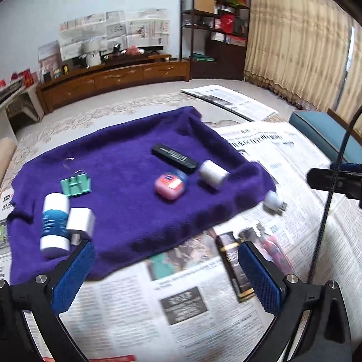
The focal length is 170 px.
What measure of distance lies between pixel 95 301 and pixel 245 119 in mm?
473

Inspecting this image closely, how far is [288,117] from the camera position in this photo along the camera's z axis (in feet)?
5.063

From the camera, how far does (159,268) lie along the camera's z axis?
160 mm

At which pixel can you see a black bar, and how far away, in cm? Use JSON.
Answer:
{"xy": [173, 156], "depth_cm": 25.6}

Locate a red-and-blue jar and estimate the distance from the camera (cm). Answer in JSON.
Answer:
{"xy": [170, 185], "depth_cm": 20.8}

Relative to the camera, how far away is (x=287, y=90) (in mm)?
1813

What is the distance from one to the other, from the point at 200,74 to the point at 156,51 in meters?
0.701

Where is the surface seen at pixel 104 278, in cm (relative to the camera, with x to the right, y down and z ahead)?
(-7.9, 10.2, 14.5)

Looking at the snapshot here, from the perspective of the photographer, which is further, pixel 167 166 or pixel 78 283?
pixel 167 166

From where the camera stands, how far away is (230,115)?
1.335 feet

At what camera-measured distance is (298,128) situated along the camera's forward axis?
71.8 cm

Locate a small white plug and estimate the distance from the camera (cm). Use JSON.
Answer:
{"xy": [274, 201], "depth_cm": 20.7}

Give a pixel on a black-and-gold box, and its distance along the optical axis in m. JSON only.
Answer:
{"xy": [233, 267], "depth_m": 0.156}

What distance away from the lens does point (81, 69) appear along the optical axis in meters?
1.318

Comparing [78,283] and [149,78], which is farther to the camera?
[149,78]

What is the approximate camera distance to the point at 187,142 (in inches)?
11.77

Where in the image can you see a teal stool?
[319, 133]

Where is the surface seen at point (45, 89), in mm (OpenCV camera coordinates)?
(-1437, -1056, 1241)

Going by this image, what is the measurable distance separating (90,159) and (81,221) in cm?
14.0

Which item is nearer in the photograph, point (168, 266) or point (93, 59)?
point (168, 266)

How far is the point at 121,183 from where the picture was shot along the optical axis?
0.229 meters

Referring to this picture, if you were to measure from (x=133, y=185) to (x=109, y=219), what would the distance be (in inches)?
2.30

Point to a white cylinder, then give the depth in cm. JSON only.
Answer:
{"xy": [212, 173], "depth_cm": 21.8}
